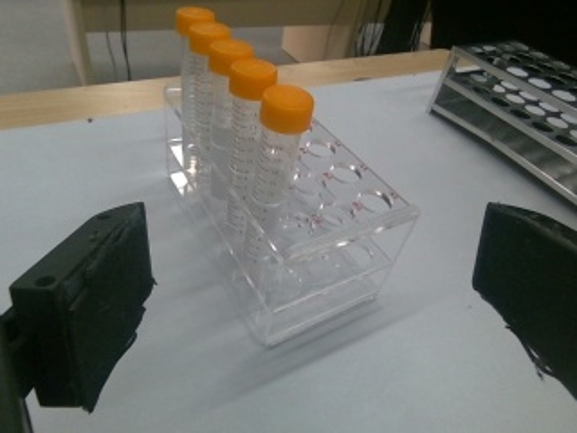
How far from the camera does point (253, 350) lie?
0.202 m

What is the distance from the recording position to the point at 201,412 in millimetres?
176

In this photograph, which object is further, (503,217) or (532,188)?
(532,188)

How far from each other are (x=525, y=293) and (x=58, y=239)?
24.1cm

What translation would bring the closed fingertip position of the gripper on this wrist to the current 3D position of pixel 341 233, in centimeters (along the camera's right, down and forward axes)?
(1.8, 0.1, 6.3)

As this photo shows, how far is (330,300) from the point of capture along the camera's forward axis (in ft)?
0.731

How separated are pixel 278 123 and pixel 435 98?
1.086ft

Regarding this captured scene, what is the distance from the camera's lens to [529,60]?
39.2 cm

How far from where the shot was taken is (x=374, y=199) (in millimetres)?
203

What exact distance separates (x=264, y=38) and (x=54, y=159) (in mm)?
2350

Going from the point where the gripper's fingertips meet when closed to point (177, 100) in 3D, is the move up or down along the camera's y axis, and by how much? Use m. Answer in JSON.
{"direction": "up", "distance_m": 0.078}

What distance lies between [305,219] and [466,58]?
30.7 cm

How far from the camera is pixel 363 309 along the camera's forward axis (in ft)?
0.768

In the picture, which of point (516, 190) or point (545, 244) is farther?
point (516, 190)

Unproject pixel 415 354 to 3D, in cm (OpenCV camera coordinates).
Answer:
(7.0, 7.6, 21.8)

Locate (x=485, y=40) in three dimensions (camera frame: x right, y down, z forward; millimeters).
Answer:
(644, -576, 1298)

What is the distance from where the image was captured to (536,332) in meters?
0.083

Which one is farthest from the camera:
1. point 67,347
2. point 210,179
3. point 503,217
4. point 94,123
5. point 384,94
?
point 384,94

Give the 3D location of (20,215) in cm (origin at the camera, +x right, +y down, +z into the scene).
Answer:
(-17.1, -0.1, 24.0)

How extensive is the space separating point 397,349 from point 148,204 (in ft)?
0.601

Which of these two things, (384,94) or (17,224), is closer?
(17,224)

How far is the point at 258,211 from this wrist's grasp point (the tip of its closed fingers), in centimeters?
6.8

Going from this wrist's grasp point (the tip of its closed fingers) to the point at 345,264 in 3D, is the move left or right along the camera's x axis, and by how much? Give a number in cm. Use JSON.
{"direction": "right", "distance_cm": 2.4}

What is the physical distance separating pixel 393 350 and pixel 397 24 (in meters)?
1.504

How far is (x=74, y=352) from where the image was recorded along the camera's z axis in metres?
0.063

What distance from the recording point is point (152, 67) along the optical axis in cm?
194.1

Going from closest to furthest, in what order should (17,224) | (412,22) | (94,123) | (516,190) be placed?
1. (17,224)
2. (94,123)
3. (516,190)
4. (412,22)
